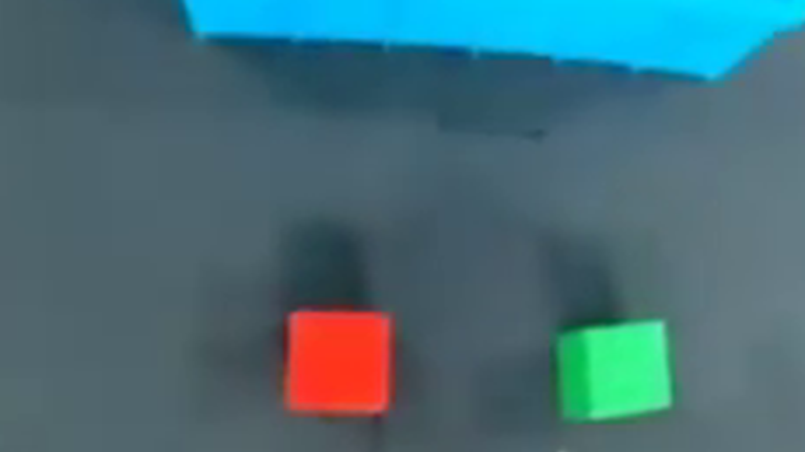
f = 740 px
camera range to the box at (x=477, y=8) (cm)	24.1
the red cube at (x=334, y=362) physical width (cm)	3.4
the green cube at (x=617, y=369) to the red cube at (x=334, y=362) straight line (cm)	9.5
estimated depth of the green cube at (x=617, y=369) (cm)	22.6
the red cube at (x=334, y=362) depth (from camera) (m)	0.225
